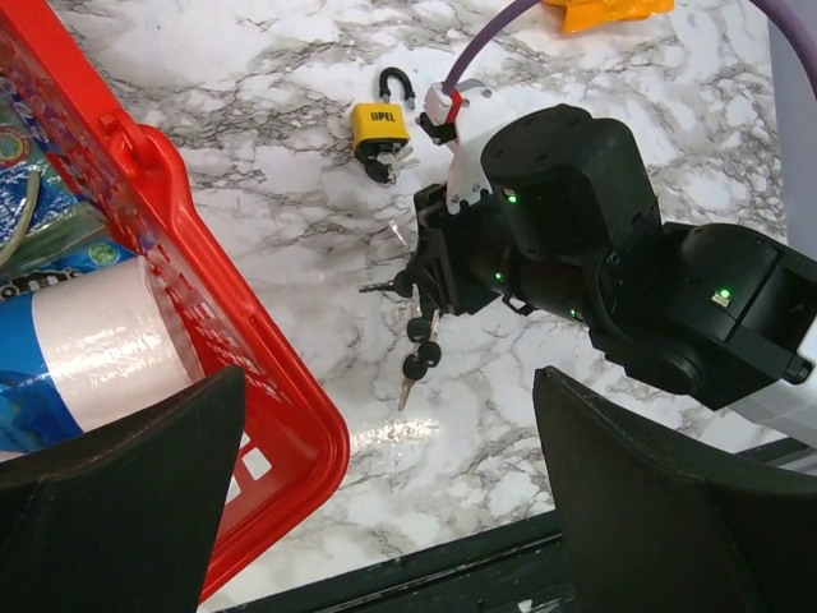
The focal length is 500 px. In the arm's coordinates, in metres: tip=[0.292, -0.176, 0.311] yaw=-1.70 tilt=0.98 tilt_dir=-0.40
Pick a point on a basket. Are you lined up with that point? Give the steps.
Basket: pixel (123, 165)
Where the gripper would land if it went straight down: (273, 352)
Gap right in the image ≈ -0.080 m
Gap up in the image ≈ 0.072 m
Image right, in the arm's axes = (cos(yaw), sin(yaw)) = (cos(-1.70), sin(-1.70)) = (-0.129, -0.992)
Image up, in the arm's axes = (-sin(yaw), cos(yaw)) = (0.992, -0.129)
Move = gap right × image right + gap up × image up = -0.080 × (-0.129, -0.992) + 0.072 × (0.992, -0.129) = (0.082, 0.070) m
Goal = tip + move = (0.292, -0.176) + (0.082, 0.070) = (0.374, -0.106) m
Length of the move = √(0.082² + 0.070²) = 0.108 m
Lined up (within 0.02 m)? 0.108 ≥ 0.02, so no
